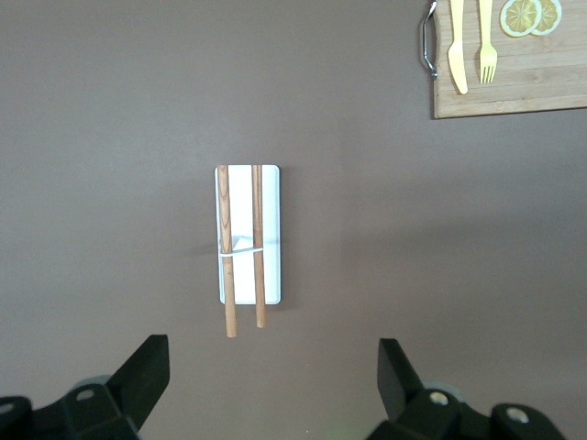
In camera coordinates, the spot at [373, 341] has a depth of 64.1 centimetres.
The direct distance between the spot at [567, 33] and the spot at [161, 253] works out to 74.3 centimetres.
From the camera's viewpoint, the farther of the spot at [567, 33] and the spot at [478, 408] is the spot at [478, 408].
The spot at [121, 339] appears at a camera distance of 63.7 centimetres.
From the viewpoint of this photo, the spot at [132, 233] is 60.7 centimetres away.
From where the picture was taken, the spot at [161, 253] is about 61.3 centimetres away.
